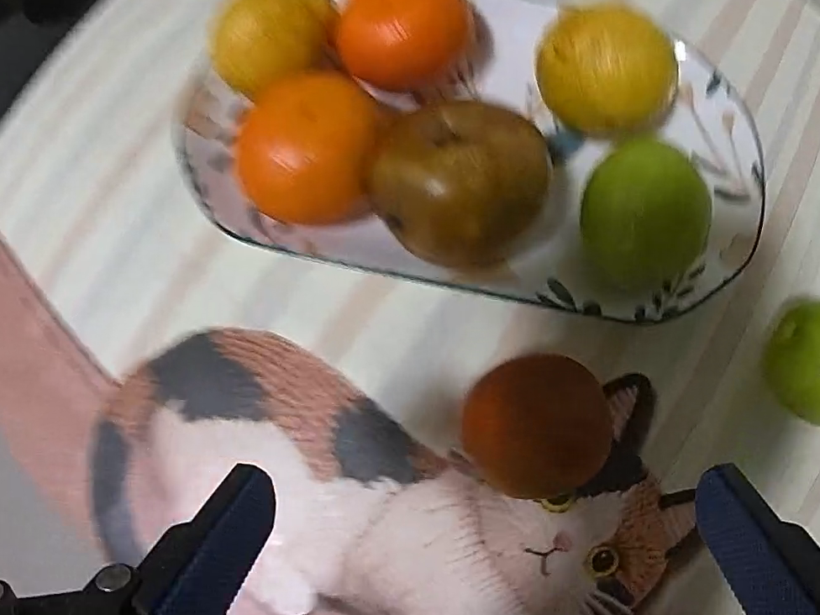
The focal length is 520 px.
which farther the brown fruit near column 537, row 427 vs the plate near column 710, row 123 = plate
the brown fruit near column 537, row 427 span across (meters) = 0.052
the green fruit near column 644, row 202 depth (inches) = 7.0
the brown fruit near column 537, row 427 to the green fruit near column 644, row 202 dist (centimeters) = 8.8
